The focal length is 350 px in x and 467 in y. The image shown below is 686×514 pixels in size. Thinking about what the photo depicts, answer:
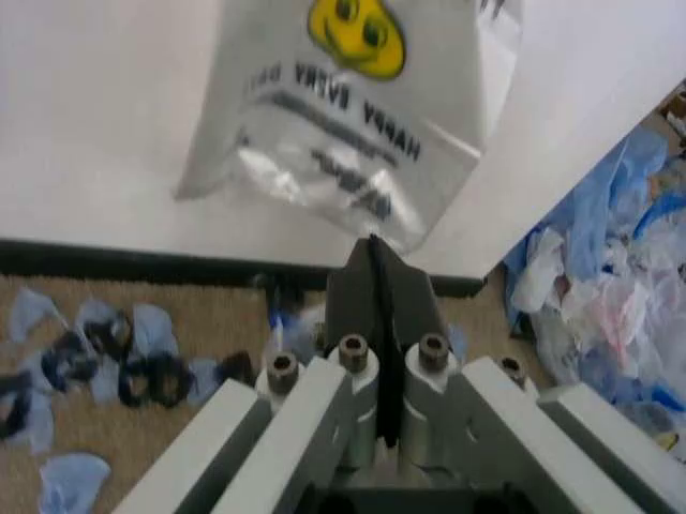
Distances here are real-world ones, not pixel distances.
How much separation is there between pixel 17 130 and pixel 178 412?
28.8 cm

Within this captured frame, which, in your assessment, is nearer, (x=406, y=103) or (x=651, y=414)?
(x=406, y=103)

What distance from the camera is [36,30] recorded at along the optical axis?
10.57 inches

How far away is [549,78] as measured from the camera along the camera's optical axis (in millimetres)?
430

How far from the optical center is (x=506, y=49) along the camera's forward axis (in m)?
0.30

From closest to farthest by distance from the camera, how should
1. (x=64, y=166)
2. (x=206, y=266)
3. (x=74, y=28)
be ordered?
(x=74, y=28) < (x=64, y=166) < (x=206, y=266)

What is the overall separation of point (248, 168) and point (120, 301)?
263mm

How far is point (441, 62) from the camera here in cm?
30.7

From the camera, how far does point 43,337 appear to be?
42.3 centimetres

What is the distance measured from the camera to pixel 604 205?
0.76 metres

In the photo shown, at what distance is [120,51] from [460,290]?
0.69 m

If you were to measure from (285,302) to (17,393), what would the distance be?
337 mm

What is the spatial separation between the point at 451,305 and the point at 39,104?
72.2cm

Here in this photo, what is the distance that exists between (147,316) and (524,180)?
59.1 cm

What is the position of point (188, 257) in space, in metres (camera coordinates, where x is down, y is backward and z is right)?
(-0.002, -0.486, -0.212)

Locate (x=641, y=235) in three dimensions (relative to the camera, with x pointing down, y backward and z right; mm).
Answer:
(-43, -799, 691)

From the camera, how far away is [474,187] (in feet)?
1.77

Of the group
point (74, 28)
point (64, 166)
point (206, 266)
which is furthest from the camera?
point (206, 266)

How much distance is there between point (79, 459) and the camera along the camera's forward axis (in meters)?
0.39

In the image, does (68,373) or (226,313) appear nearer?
(68,373)

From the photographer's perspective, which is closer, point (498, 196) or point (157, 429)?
point (157, 429)

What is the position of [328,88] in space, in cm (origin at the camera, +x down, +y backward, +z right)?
(-12.4, -33.6, -1.1)

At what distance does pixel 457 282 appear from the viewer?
75.0cm
